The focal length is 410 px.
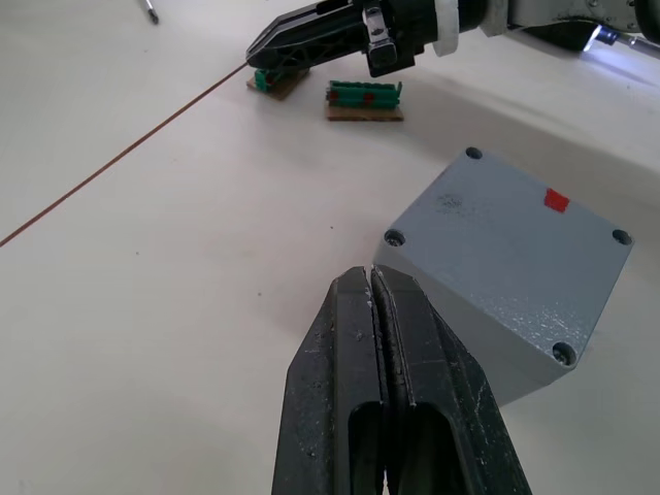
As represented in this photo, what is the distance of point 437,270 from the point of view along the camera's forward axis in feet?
0.470

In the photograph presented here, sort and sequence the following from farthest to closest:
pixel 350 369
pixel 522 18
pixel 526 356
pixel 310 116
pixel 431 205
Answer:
pixel 310 116, pixel 522 18, pixel 431 205, pixel 526 356, pixel 350 369

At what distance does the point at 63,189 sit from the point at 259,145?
11.4 centimetres

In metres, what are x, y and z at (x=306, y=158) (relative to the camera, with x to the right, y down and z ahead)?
(-0.014, -0.054, 0.252)

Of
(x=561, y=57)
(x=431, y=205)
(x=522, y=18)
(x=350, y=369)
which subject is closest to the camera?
(x=350, y=369)

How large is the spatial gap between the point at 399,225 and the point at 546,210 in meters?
0.062

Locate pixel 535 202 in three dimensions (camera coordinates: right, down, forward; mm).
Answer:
(84, -18, 165)

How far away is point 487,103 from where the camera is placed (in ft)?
0.974

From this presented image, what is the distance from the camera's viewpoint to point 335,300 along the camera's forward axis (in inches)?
3.00

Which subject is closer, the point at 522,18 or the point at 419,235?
the point at 419,235

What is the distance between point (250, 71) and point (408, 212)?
20.0 cm

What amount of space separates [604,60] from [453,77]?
0.154 meters

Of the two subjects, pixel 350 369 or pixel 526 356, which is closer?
pixel 350 369

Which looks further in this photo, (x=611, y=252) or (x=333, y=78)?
(x=333, y=78)

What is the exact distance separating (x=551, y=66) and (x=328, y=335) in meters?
0.365

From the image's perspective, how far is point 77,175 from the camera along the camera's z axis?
23.2 cm

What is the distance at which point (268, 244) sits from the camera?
215 mm

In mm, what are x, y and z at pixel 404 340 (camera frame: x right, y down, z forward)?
(12, 16, 67)

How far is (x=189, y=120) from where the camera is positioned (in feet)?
0.868

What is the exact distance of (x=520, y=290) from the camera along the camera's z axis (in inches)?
5.53

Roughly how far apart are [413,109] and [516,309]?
7.47 inches

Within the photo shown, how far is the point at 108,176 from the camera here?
233 millimetres

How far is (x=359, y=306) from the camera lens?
0.074 m
